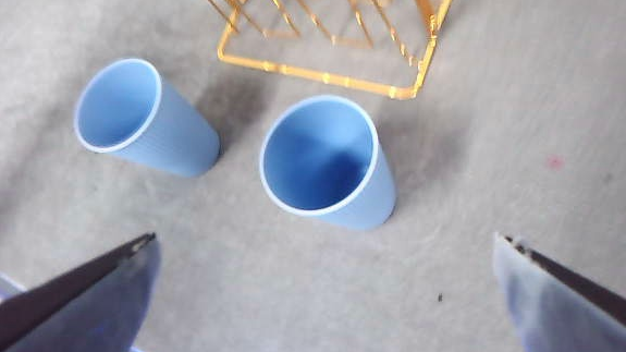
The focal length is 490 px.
> How far must the jaws travel forward to reach the level of the blue cup seen at (132,116)?
0.315 m
